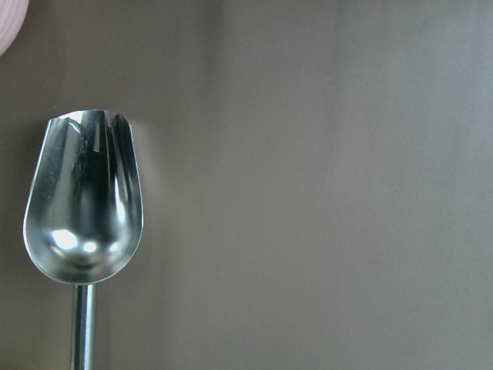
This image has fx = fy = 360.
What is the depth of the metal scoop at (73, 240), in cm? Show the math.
Real span: about 9.2 cm
Edges: (25, 240), (139, 240)
Apparent span = 139 - 25 = 114 px
Distance from the camera = focal length * real span / apparent span = 360 * 9.2 / 114 = 29.1 cm
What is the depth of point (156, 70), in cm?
32.0
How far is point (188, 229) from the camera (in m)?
0.34
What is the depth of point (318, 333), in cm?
35.5
